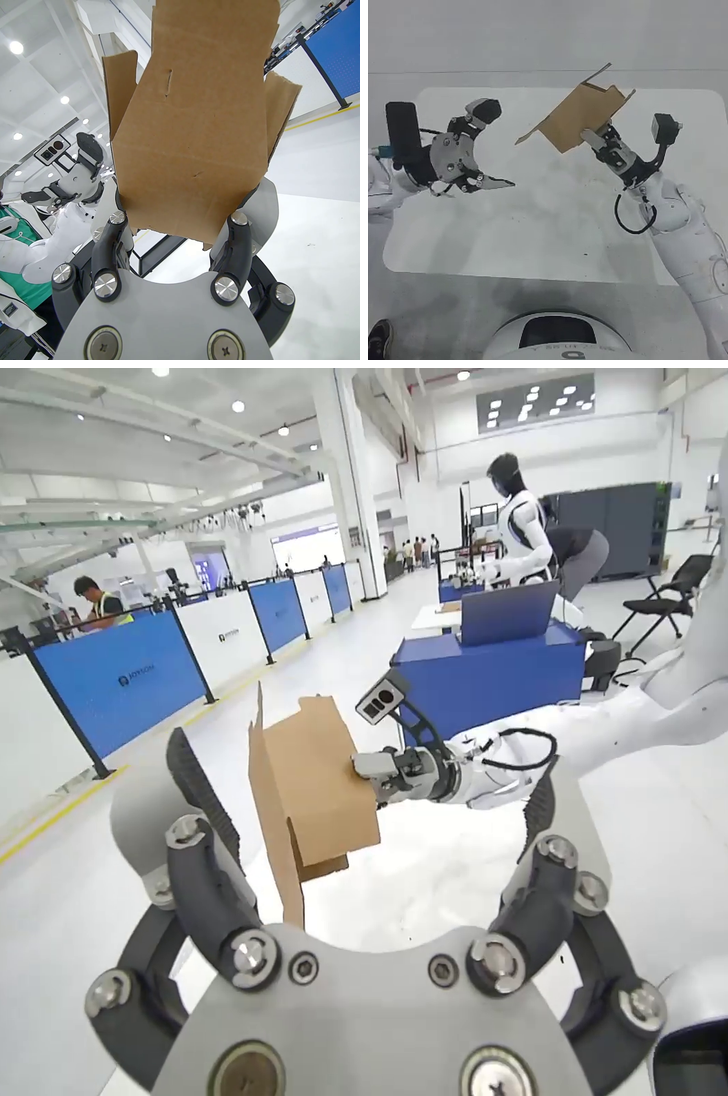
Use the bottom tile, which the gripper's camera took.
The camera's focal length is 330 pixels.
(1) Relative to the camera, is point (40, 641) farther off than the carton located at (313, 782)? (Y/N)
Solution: Y
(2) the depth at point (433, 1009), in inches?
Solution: It's roughly 2.1 in from the lens.
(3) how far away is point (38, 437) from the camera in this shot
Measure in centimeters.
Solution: Estimated at 387.3 cm.
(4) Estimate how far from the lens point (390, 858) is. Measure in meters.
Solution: Close to 0.585 m.
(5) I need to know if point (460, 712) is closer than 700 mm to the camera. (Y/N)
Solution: N
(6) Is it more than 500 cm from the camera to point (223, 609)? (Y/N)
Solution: N
